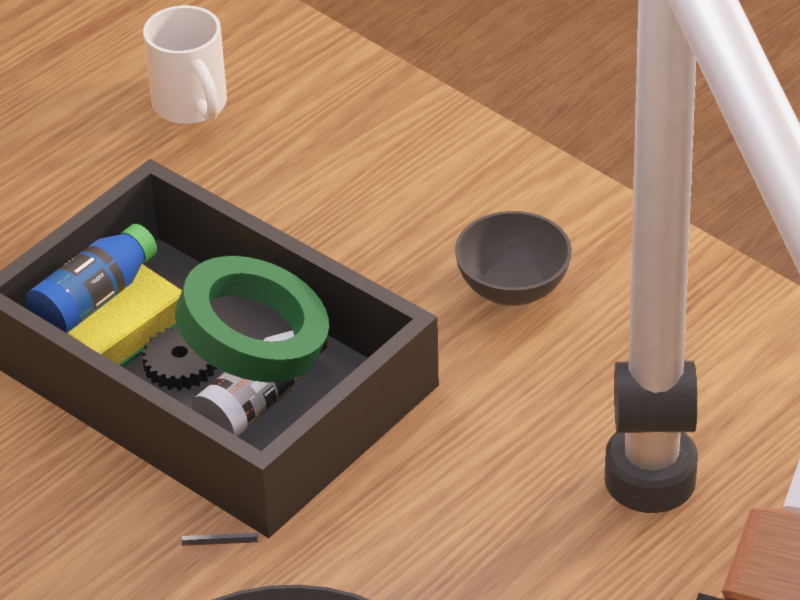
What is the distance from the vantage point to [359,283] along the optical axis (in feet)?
6.613

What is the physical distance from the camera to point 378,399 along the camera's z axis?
197.0 cm

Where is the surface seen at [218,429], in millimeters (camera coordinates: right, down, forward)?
(-132, 94, 1907)

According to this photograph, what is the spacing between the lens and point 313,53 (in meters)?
2.342

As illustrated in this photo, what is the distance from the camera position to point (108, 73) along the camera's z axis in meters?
2.329

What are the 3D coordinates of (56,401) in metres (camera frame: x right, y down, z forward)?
(-0.266, 0.079, 2.029)

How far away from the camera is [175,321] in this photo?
6.821ft

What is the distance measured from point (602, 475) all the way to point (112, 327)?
0.400m

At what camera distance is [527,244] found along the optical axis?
2.132 m

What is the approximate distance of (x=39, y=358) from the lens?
200.7 cm

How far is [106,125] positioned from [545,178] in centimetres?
38.7

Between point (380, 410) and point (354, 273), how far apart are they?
11.5cm

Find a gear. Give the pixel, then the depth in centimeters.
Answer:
[174,362], 204.1 centimeters

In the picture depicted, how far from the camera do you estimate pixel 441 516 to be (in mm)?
1941

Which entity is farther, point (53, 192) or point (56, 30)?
point (56, 30)

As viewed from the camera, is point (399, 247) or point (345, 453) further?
point (399, 247)

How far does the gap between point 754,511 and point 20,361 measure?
0.701 m

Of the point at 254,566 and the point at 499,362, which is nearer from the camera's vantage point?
the point at 254,566
